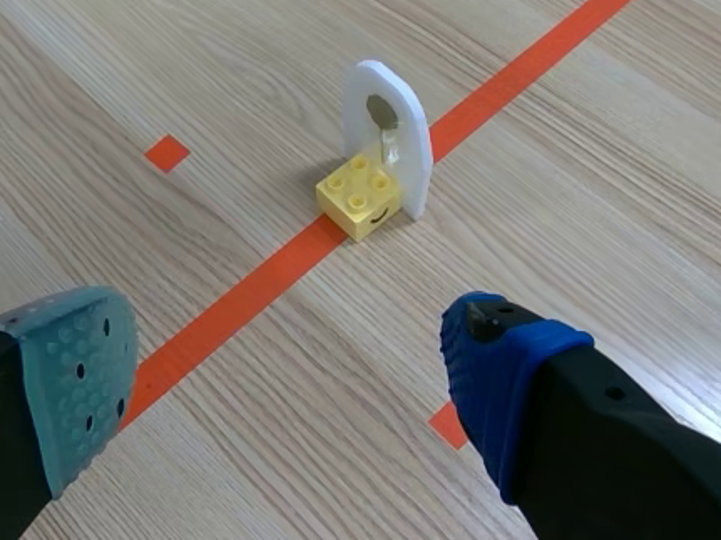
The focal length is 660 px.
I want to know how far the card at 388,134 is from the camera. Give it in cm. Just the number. 31.9
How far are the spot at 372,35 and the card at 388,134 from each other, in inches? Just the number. 5.1
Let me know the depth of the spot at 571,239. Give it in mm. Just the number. 347
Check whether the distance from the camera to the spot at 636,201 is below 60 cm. Yes
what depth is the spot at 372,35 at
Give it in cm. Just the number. 41.9
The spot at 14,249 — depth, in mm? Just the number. 343
